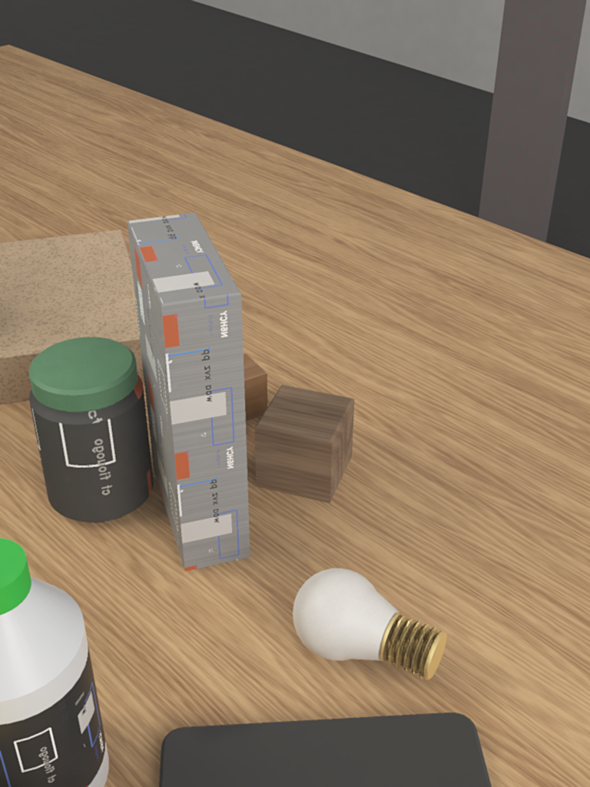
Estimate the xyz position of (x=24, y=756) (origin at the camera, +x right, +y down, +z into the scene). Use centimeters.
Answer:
(-10.8, 14.5, 37.7)

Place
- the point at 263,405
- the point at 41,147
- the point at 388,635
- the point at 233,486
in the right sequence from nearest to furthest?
the point at 388,635
the point at 233,486
the point at 263,405
the point at 41,147

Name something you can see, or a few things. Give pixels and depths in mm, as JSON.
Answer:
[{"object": "cube", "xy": [304, 443], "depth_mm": 568}, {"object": "jar", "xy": [91, 429], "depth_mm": 528}]

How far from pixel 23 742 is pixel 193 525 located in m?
0.171

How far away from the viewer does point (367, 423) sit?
65.9 centimetres

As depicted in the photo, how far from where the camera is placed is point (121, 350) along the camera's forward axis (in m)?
0.551

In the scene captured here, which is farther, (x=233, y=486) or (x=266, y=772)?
(x=233, y=486)

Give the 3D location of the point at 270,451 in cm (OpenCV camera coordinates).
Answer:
(-1.5, 3.6, 58.0)

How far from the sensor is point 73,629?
1.245 ft

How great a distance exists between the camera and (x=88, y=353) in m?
0.548

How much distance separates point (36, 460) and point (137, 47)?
3.832 m

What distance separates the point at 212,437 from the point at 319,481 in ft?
0.360

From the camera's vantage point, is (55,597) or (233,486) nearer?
(55,597)

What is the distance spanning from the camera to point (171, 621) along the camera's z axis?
0.510 m

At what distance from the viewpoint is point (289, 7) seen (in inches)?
168.71

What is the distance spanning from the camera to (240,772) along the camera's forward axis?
1.398ft

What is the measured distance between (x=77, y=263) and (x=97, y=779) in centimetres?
45.8

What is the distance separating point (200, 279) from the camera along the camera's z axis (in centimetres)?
46.2
